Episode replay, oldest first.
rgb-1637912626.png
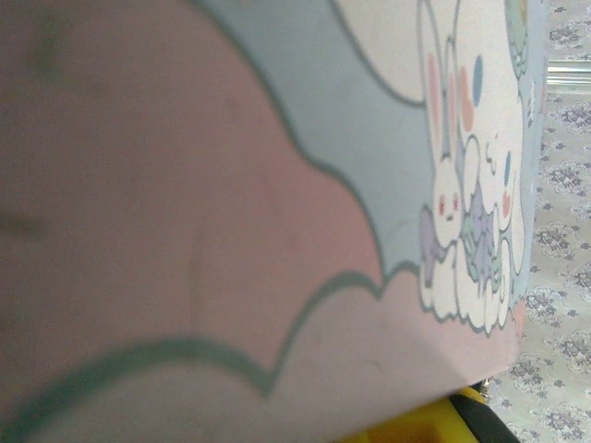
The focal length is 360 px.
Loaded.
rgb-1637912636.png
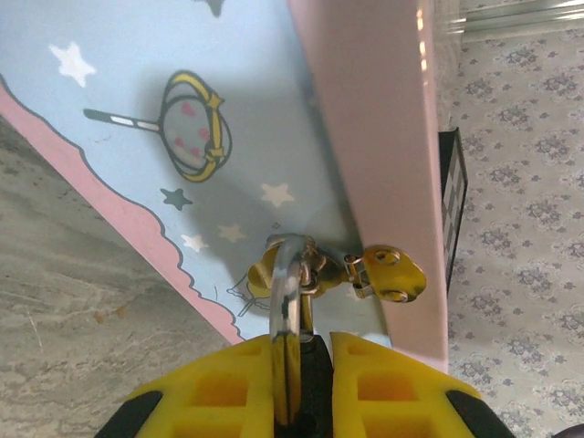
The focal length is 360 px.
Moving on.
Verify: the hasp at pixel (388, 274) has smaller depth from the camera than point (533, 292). Yep.
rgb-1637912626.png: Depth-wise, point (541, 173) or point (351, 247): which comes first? Point (351, 247).
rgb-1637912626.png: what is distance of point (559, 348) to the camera 55.0 cm.
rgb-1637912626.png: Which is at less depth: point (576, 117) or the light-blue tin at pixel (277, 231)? The light-blue tin at pixel (277, 231).
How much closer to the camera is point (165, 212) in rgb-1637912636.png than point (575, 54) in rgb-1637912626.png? 49.1 cm.
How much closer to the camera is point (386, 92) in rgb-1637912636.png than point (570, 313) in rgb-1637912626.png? 50.1 cm.
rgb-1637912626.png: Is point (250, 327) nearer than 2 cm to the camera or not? Nope.
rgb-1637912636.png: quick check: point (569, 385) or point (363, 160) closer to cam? Point (363, 160).
